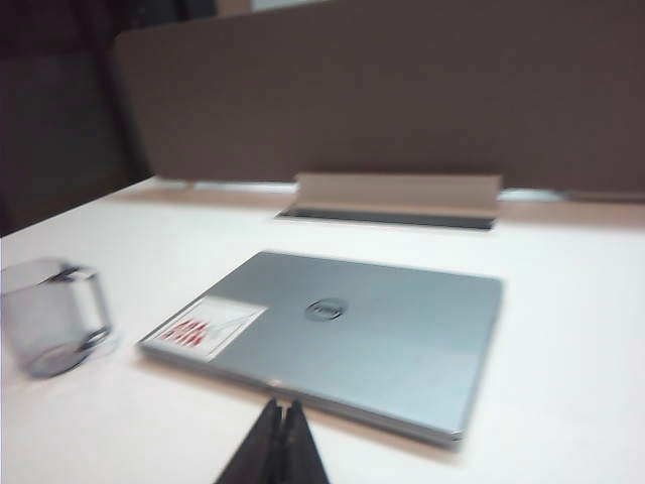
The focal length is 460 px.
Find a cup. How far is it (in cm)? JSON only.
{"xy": [50, 316], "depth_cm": 44.2}
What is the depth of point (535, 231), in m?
0.65
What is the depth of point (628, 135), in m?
0.63
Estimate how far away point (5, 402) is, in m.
0.43
